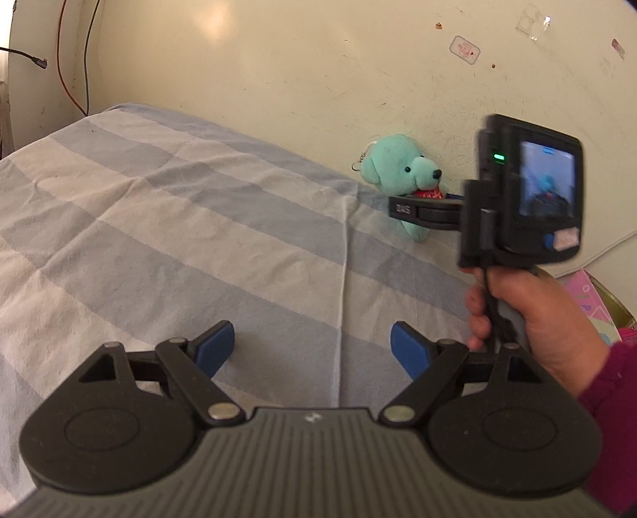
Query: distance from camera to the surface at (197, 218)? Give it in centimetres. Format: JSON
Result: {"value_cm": 21.1}
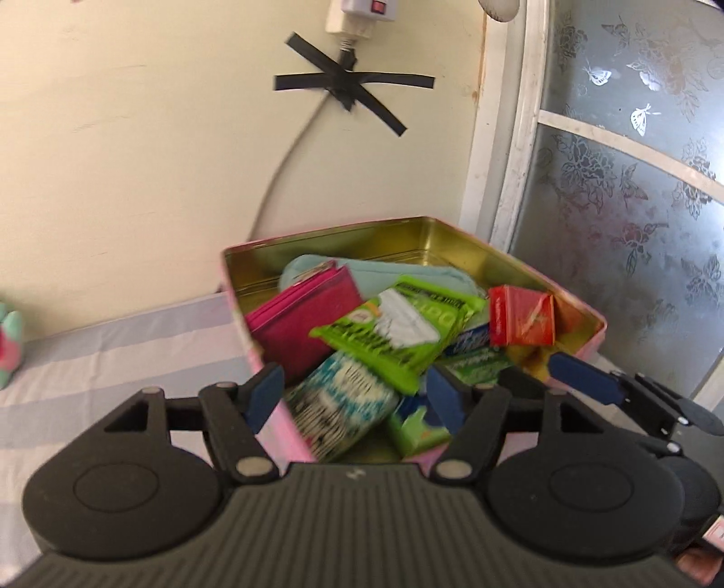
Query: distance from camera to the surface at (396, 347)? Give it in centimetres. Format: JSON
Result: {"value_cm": 22.6}
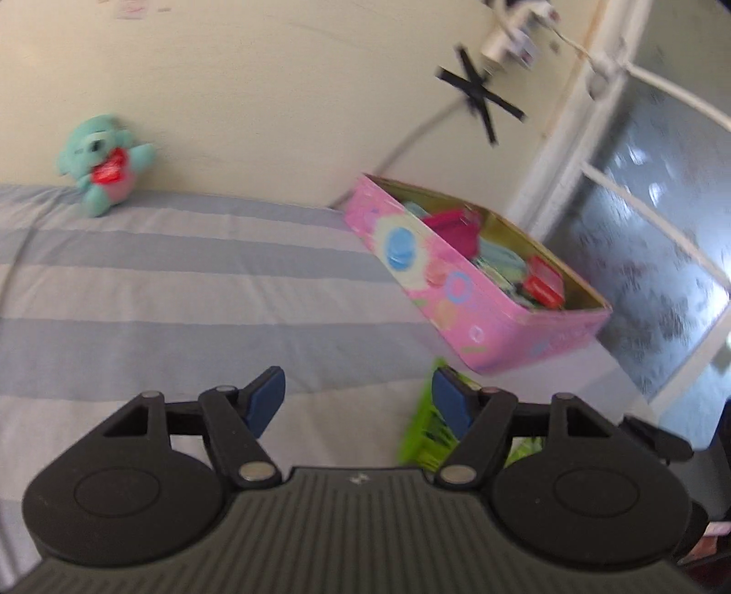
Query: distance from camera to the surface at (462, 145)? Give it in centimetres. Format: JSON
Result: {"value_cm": 50.7}
